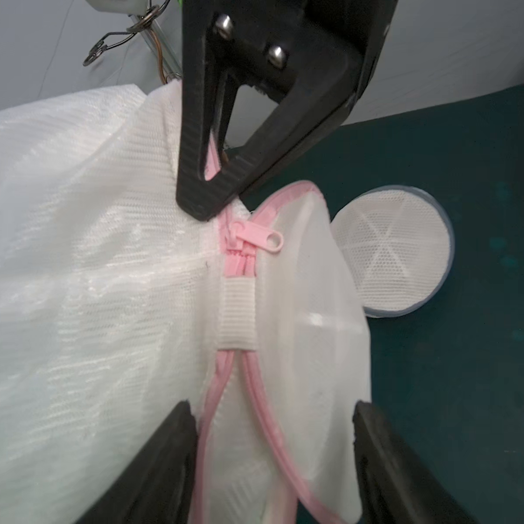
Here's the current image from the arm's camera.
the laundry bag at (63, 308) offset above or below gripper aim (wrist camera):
2.6 cm up
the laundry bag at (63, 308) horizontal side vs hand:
left
